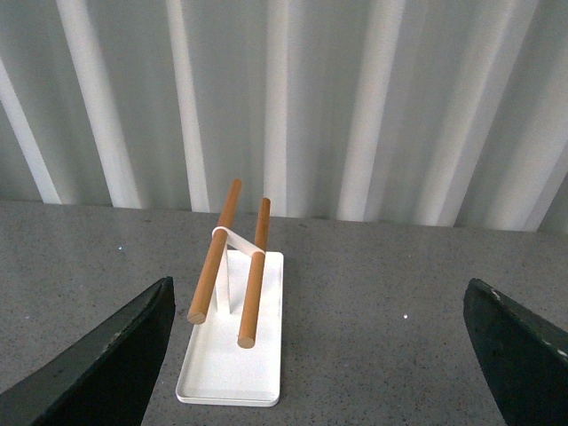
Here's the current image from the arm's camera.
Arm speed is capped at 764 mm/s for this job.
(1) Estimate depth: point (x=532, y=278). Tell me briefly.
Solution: The depth is 21.8in.
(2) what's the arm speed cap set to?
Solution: The arm speed cap is 764 mm/s.
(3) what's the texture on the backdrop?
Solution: vertical folds or ridges
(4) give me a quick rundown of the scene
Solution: A small stand with a white base and two tilted brown rods sits on a dark grey speckled surface. Behind it is a pale grey backdrop with vertical folds. Two dark gripper fingers come in from the left and right edges, and nothing is held between them.
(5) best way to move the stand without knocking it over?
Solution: Grip it low by the base or upright and keep it level, rather than pulling on one of the rods.
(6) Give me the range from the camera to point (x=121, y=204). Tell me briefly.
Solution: Its depth is about 27.0in.
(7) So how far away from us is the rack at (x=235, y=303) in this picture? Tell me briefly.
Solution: It's about 18.7in away.
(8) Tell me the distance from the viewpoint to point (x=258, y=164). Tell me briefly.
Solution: 25.8in from the camera.
